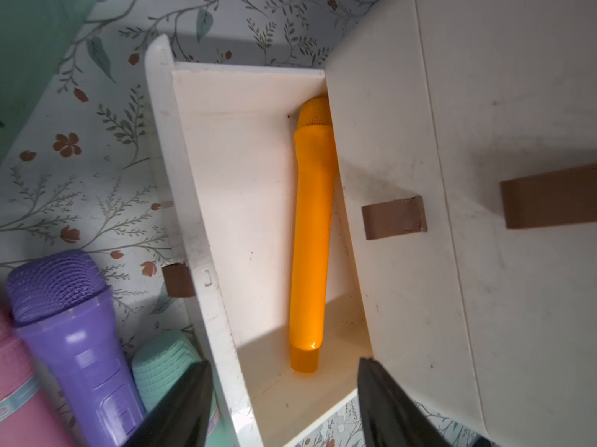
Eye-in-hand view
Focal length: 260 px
Question: From the wrist camera view, how far is the orange microphone at [310, 239] from the fingertips (mm)?
Answer: 149 millimetres

Question: The pulled-out white drawer at [193, 223] - right of the hand or not?
Answer: no

Question: Tell me whether the pulled-out white drawer at [193, 223] is above or below the gripper axis in the wrist view, and how far. (Unit: mm)
Answer: up: 22 millimetres

Question: How far is the pulled-out white drawer at [193, 223] in front of your fingers, counting only the gripper's forward direction (mm)?
Answer: 74 millimetres

